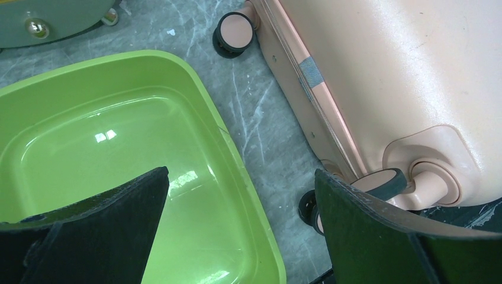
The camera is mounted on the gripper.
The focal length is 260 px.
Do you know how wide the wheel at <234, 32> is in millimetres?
approx. 52 mm
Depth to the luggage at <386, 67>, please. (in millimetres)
approx. 217 mm
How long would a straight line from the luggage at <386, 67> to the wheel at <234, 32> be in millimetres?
approx. 220 mm
